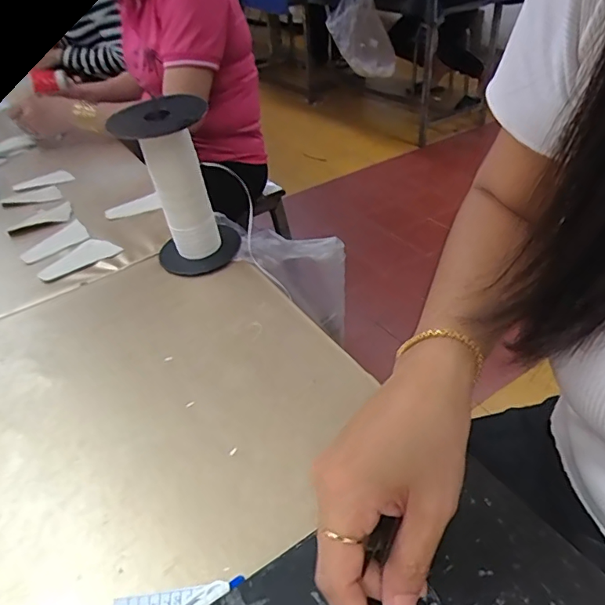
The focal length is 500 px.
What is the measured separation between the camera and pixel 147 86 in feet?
3.587

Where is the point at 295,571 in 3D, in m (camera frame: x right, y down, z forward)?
(-0.004, 0.149, 0.273)

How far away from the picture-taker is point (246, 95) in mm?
1040

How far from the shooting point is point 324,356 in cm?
42.9

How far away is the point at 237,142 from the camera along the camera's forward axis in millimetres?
1056

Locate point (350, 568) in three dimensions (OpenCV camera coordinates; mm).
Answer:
(21, 117, 218)

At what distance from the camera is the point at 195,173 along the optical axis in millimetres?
528

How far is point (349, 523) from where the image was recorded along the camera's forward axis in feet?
0.730

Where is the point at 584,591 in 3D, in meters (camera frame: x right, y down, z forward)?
(0.145, 0.149, 0.255)

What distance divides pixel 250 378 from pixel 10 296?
1.070ft

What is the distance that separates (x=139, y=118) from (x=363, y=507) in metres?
0.405

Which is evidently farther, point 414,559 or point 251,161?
point 251,161

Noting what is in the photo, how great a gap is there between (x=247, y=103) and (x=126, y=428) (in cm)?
83.3

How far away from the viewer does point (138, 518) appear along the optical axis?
0.332 meters

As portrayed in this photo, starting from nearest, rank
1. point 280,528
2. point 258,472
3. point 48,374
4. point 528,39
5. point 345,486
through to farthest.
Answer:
point 345,486 → point 528,39 → point 280,528 → point 258,472 → point 48,374

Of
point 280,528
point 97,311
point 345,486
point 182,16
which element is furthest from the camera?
point 182,16

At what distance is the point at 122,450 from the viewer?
1.246ft

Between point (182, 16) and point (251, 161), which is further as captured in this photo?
point (251, 161)

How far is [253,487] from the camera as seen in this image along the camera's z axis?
0.342m

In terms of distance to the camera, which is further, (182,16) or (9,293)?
(182,16)

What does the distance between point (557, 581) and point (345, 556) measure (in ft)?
0.415

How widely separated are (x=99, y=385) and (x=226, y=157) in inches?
27.76

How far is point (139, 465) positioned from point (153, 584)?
0.295 ft
